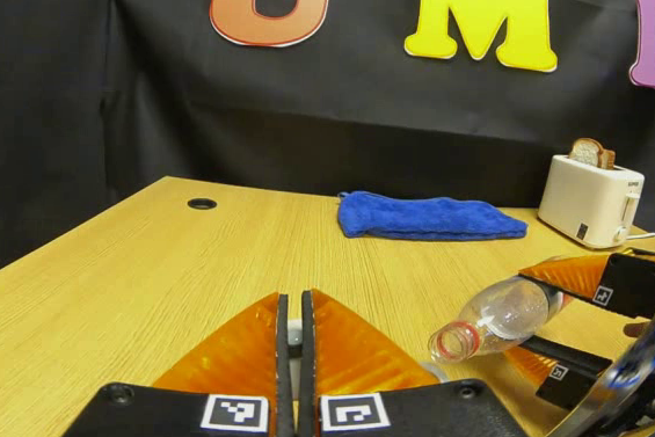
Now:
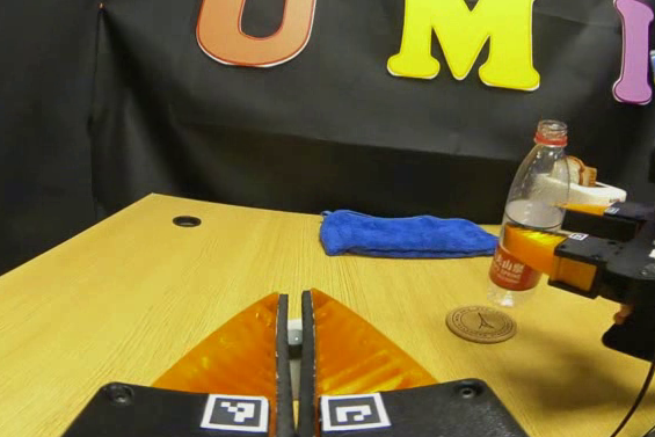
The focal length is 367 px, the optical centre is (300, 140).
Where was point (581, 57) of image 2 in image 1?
[597, 40]
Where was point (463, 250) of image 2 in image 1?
[482, 233]
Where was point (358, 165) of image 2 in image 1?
[376, 146]
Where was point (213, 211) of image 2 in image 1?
[229, 193]
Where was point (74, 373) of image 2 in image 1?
[88, 364]
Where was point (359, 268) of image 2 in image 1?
[379, 250]
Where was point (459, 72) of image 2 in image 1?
[477, 52]
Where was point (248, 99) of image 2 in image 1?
[263, 80]
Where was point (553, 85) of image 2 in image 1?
[570, 66]
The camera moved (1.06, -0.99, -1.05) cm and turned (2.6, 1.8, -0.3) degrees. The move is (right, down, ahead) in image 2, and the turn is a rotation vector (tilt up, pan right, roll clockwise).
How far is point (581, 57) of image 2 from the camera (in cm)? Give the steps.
In image 1: (597, 40)
Lens distortion: too large to triangulate
Depth by eye ≈ 61.4 cm
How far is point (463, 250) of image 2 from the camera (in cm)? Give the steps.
In image 1: (482, 233)
Lens distortion: too large to triangulate
Depth by eye ≈ 53.8 cm
